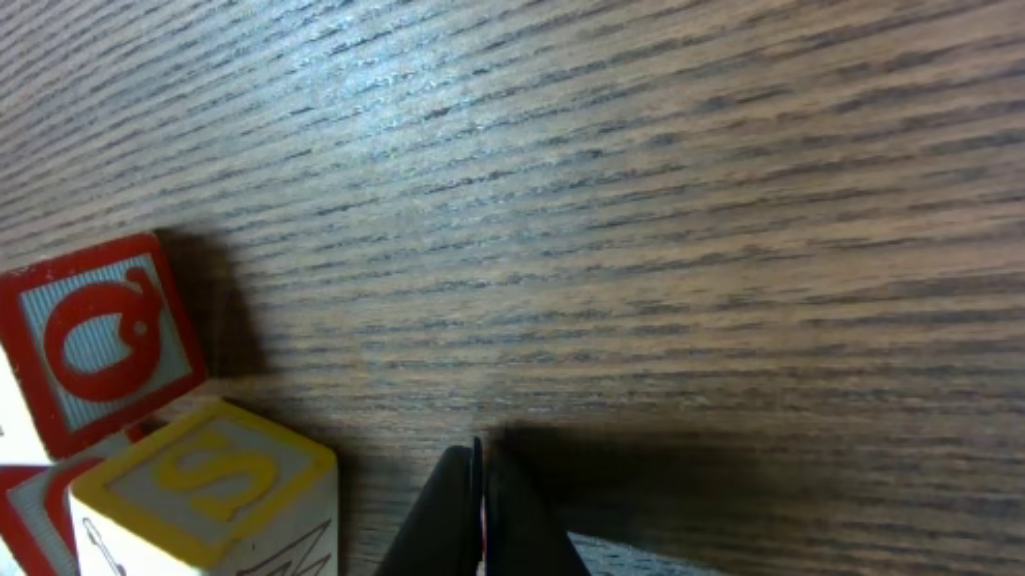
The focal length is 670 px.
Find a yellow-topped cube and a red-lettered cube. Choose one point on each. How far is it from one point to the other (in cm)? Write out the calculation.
Yellow-topped cube: at (203, 510), depth ≈ 9.7 cm
Red-lettered cube: at (56, 349), depth ≈ 10.0 cm
Difference across the image ≈ 3.3 cm
Depth difference = 10.0 − 9.7 = 0.3 cm
Distance = √(difference across the image² + depth difference²) = √(3.3² + 0.3²) = 3.3 cm
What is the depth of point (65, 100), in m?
0.122
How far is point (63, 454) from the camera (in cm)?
9.9
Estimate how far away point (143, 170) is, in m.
0.117
